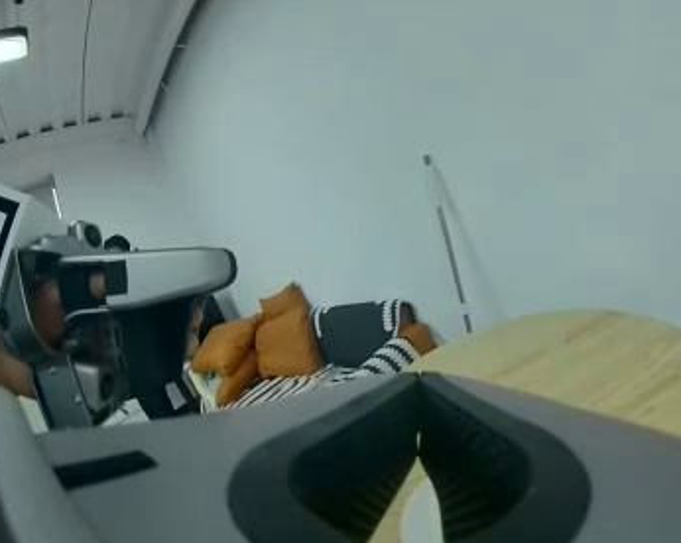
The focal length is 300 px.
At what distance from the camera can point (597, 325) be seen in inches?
15.31

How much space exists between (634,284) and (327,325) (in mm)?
1315

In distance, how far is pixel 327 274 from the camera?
150.1 centimetres

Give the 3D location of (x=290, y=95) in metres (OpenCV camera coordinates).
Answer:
(-0.257, -0.765, 1.225)

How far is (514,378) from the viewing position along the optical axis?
1.349ft

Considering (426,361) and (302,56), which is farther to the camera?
(302,56)

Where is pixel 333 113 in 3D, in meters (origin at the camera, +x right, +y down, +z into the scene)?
(-0.051, -0.612, 1.090)

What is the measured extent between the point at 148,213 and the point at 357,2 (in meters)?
2.683

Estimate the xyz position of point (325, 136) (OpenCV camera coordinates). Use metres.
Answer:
(-0.078, -0.543, 1.165)

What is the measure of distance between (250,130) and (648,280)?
1.822m

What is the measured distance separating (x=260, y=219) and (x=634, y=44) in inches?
70.84

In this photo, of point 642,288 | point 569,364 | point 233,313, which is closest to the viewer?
point 569,364

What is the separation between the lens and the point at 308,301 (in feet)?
5.623

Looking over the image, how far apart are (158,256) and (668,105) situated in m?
0.933

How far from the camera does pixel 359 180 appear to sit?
1.130 meters

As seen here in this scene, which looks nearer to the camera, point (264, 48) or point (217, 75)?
point (264, 48)

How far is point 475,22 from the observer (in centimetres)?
60.0

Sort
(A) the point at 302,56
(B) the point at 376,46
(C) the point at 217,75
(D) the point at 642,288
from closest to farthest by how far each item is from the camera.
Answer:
(D) the point at 642,288 → (B) the point at 376,46 → (A) the point at 302,56 → (C) the point at 217,75

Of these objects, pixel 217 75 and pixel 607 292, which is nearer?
pixel 607 292

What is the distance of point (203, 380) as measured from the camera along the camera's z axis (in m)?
1.989

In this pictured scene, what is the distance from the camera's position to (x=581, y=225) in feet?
2.060

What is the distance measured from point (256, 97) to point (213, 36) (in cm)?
65.9

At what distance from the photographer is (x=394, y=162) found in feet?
3.227
